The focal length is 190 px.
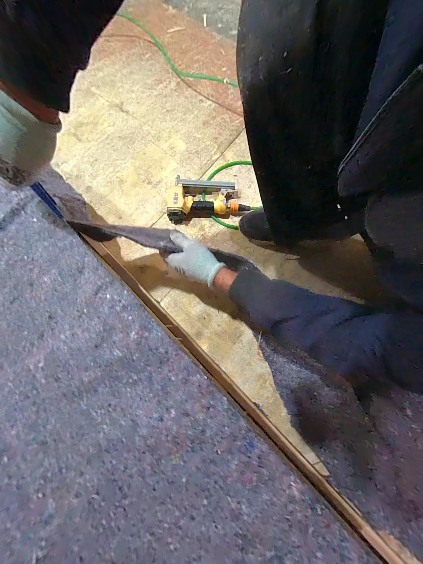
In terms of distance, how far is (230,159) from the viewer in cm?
61.7

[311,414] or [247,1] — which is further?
[311,414]

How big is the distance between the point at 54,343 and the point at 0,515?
0.713 feet

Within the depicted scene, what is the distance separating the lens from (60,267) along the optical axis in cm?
30.9

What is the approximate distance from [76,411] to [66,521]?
123 millimetres

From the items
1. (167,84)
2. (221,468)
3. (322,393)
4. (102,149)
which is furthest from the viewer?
(167,84)

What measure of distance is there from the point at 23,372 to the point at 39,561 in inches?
9.05

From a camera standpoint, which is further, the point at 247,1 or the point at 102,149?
the point at 102,149

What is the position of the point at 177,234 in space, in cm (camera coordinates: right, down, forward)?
(-6.4, -9.1, 35.6)

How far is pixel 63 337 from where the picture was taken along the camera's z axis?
0.951ft

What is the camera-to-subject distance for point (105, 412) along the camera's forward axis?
0.879 ft

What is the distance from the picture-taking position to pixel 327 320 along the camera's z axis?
1.472ft

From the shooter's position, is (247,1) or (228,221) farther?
(228,221)

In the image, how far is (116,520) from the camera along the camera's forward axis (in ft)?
0.79

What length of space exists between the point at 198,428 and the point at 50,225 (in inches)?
15.89

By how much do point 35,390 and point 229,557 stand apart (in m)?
0.34

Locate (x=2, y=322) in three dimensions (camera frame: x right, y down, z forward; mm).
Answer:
(-334, 65, 297)

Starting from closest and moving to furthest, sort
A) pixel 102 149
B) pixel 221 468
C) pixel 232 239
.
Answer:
pixel 221 468
pixel 232 239
pixel 102 149

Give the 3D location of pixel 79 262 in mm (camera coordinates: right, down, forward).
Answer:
(-218, -33, 308)

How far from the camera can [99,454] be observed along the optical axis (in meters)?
0.26

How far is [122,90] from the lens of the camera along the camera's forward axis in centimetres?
67.7

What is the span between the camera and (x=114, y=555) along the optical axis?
0.775 ft

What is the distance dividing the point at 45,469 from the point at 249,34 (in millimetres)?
536
